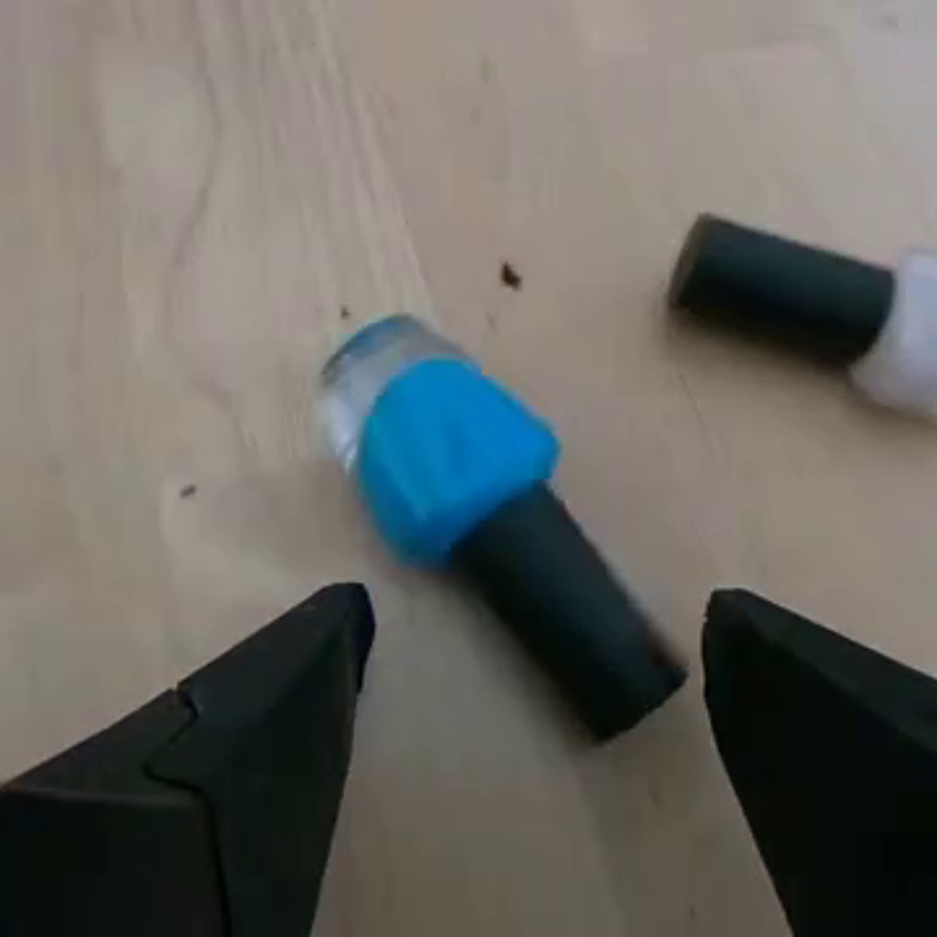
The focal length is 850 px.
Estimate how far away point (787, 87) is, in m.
0.17
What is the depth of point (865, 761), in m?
0.07
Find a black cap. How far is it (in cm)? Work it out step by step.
Pixel: (784, 290)
Endpoints: (681, 257), (883, 324)
Size in the image = sqrt((883 - 681)**2 + (324 - 257)**2) = 213 px
Actual size ~ 3.3 cm
Distance from the camera = focal length * actual size / size in the image = 850 * 3.3 / 213 = 13.2 cm
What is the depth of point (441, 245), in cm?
14.6
